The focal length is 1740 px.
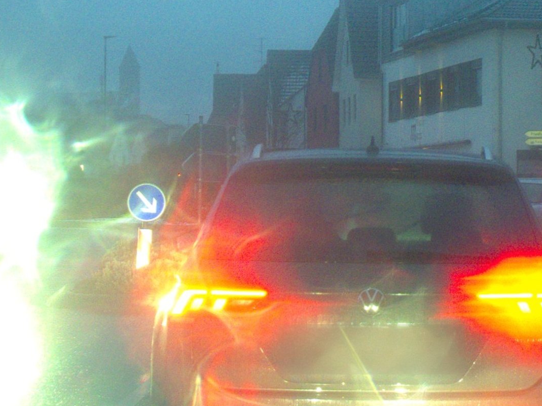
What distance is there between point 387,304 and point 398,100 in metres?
70.6

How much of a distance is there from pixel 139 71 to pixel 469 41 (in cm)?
4854

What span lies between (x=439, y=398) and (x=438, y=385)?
1.9 inches

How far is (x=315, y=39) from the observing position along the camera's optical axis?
663 cm

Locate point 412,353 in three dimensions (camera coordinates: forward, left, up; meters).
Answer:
(6.47, -0.53, -0.56)

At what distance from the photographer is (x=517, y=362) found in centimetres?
643

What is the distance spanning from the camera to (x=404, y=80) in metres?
76.6

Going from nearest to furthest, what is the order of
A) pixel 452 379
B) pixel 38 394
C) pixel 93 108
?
1. pixel 452 379
2. pixel 38 394
3. pixel 93 108

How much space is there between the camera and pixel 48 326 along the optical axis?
16.7m

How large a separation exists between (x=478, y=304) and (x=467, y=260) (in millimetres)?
184

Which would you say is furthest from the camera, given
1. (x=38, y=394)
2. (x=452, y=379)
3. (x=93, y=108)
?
(x=93, y=108)

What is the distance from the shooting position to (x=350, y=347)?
6496 millimetres

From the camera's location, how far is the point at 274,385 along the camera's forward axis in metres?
6.51

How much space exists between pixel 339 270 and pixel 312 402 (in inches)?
19.7

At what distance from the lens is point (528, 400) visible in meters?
6.46

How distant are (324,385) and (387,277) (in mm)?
461

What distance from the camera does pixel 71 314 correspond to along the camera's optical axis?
17.9 m

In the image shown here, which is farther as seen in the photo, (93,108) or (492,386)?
(93,108)

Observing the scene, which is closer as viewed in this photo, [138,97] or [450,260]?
[450,260]

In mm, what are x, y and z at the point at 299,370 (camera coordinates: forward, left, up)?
(6511, -107, -621)

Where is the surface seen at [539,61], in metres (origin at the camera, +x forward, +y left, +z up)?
(62.76, -9.70, 5.07)

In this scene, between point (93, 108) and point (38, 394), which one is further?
point (93, 108)

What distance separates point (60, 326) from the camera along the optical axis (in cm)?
1668
